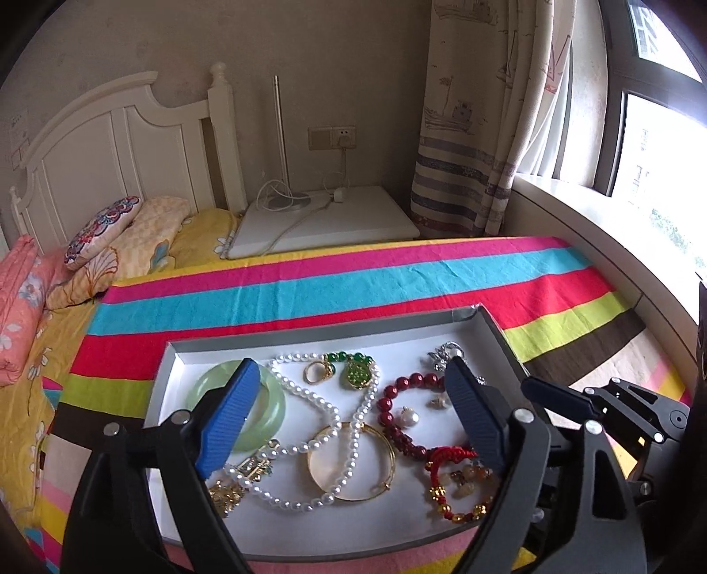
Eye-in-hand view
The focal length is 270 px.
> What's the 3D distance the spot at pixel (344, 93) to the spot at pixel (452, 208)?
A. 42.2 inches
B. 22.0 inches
B.
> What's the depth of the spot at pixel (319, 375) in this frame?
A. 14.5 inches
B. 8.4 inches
B.
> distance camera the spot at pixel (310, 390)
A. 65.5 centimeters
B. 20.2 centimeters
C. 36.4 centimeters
B.
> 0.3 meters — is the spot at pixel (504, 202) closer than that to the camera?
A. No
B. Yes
A.
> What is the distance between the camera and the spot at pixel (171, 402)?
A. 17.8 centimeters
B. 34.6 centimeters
A.
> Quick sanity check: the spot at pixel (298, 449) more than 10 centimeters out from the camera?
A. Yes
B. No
A.
